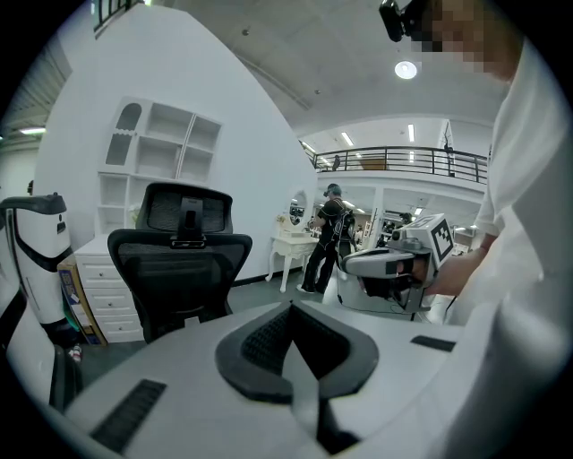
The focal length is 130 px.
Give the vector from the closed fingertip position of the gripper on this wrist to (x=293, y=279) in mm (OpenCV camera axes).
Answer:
(88, 836, 2269)

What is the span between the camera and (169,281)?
0.367 meters

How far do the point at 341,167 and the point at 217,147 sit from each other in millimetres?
5119

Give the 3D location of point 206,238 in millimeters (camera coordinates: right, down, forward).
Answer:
(-263, 27, 396)

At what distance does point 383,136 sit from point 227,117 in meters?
6.203

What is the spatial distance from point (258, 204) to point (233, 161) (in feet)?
2.100

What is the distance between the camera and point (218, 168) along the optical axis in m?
1.302

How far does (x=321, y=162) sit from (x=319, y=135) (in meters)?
1.821

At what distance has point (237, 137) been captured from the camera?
1.353m

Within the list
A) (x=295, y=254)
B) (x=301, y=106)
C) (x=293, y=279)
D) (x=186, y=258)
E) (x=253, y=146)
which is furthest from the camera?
(x=301, y=106)

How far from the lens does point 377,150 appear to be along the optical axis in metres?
3.677

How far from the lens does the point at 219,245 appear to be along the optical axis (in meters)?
0.451

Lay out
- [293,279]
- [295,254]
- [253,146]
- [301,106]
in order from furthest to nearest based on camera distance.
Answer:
[301,106], [293,279], [295,254], [253,146]

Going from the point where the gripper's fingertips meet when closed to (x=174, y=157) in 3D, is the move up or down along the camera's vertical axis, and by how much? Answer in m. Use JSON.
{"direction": "up", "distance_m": 0.726}

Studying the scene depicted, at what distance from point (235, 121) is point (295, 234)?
1839mm

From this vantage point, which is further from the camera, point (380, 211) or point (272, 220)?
point (380, 211)

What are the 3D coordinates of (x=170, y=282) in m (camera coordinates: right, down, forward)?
(-0.415, 0.185, 0.371)

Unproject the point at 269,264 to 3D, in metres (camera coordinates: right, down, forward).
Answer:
(-0.313, 0.556, 2.188)

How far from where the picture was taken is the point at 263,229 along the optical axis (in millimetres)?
1969

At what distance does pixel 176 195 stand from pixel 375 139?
6.950 meters

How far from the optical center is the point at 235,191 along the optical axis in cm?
151.0

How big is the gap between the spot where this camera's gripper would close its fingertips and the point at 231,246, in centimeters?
44.2

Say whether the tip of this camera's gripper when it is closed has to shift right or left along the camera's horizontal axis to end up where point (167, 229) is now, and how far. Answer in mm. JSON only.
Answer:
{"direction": "left", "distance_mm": 372}

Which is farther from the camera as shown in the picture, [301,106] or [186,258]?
[301,106]

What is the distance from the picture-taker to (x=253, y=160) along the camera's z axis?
159.1cm

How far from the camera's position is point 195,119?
90.1 centimetres

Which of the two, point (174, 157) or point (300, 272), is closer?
point (174, 157)
